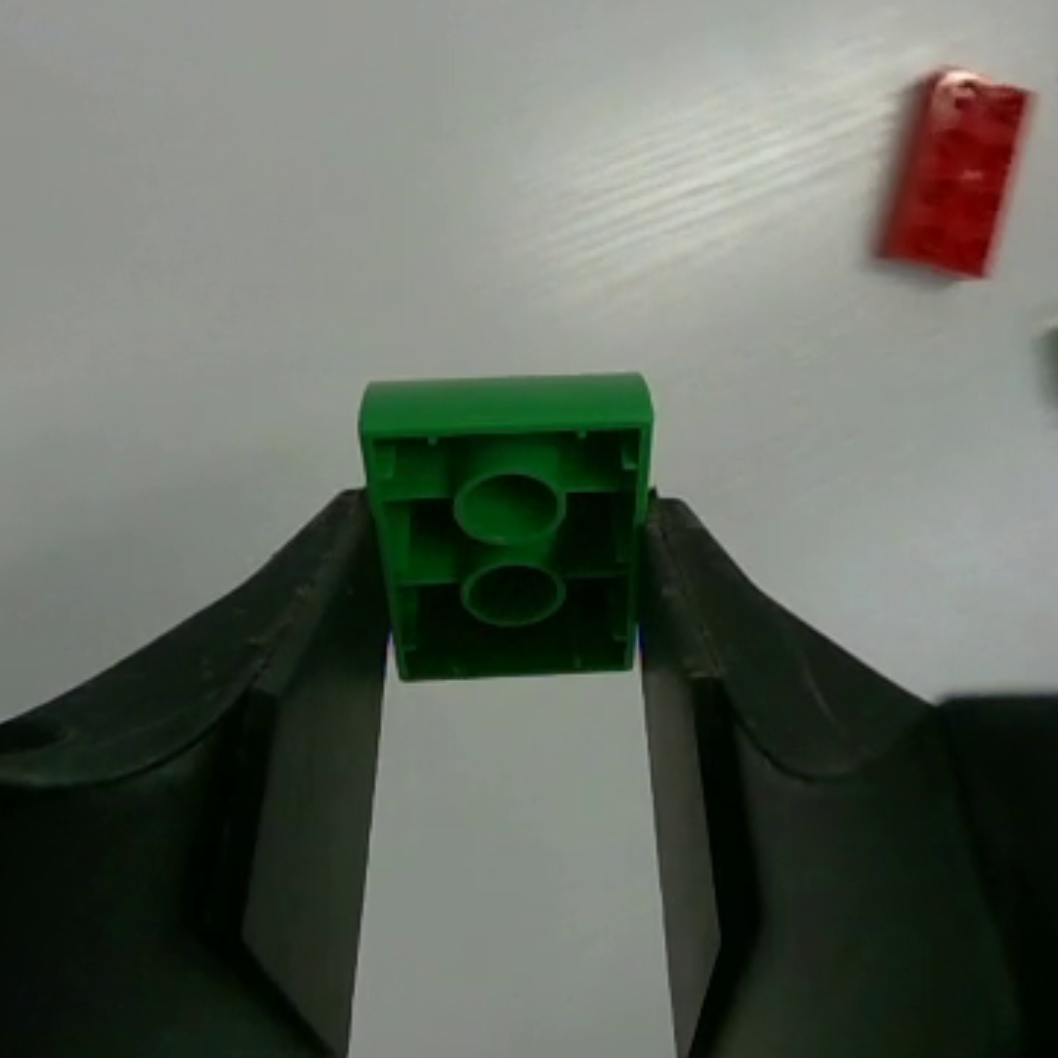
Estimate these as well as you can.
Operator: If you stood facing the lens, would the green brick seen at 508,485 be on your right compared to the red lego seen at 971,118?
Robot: yes
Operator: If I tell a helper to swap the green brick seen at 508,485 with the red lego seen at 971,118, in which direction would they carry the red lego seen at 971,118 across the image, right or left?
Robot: left
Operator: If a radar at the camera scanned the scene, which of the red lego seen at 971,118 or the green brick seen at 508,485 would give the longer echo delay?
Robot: the red lego
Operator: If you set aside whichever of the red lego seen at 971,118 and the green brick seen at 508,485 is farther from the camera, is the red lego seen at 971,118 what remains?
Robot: no
